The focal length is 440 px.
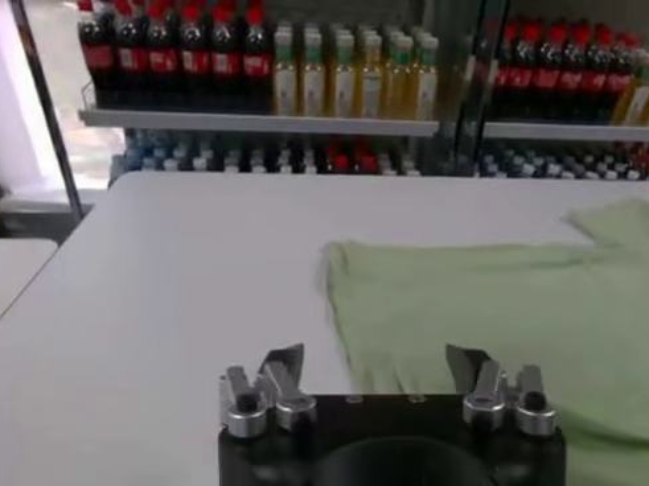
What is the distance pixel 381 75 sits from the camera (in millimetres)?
1099

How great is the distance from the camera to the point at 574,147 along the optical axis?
1454 mm

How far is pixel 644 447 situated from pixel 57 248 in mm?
537

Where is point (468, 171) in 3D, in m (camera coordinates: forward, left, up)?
(1.121, -0.378, 0.188)

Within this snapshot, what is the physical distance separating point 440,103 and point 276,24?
1.525 feet

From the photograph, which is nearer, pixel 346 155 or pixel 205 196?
pixel 205 196

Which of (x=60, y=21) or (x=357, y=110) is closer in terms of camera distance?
(x=357, y=110)

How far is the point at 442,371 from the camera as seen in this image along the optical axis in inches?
13.19

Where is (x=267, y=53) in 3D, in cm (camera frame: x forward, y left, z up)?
(105.8, 13.4, 45.3)

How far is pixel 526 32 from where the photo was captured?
1.10 m

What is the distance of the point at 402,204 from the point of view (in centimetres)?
58.2

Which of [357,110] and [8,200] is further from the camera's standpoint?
[8,200]

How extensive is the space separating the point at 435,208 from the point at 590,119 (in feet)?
3.05

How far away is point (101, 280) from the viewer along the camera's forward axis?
0.42m

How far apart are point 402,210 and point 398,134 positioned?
644mm

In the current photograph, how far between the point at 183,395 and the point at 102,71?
0.98m

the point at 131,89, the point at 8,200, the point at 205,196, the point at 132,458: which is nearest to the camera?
the point at 132,458

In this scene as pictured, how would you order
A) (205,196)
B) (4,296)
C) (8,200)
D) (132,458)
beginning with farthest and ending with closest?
(8,200) → (205,196) → (4,296) → (132,458)

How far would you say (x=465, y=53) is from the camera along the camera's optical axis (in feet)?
3.31

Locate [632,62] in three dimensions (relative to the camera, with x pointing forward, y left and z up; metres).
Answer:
(1.121, -0.829, 0.485)

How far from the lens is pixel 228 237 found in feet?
1.61

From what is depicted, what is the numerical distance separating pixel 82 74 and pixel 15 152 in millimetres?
492

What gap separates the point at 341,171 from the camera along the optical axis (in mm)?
1198
